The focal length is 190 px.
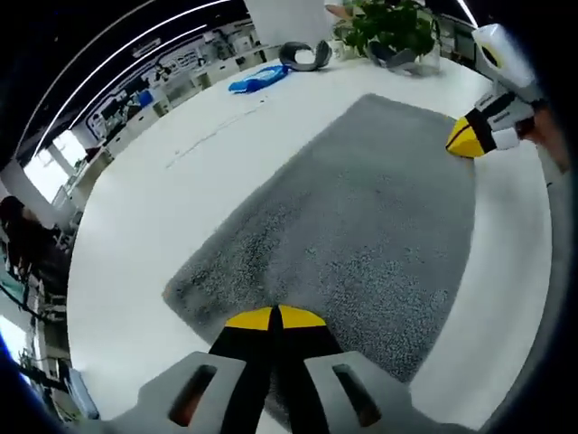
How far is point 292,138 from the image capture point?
0.764ft

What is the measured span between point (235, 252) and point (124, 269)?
0.653 feet

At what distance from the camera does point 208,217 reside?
19.3 cm

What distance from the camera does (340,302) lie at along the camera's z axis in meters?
0.102

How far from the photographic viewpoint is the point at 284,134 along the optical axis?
243 millimetres

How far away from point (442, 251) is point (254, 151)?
233 mm

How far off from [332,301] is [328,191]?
8.3 cm

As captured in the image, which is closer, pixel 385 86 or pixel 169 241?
pixel 169 241

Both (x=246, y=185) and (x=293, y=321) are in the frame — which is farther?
(x=246, y=185)

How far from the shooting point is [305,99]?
0.306 m

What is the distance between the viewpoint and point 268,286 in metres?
0.117

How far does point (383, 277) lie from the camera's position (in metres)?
0.102

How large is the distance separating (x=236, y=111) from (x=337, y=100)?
209mm

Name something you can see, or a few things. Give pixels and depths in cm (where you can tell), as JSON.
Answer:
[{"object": "white table", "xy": [135, 235], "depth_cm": 22.0}, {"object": "grey towel", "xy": [348, 217], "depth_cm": 13.0}, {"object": "blue packet", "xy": [257, 79], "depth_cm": 40.1}, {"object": "potted plant", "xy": [388, 27]}]

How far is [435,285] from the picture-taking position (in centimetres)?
8.8

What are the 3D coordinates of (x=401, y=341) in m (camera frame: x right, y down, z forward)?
(0.068, 0.069, 0.077)

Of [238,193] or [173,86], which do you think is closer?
[238,193]

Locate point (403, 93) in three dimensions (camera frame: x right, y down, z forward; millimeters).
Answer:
(239, -250, 259)
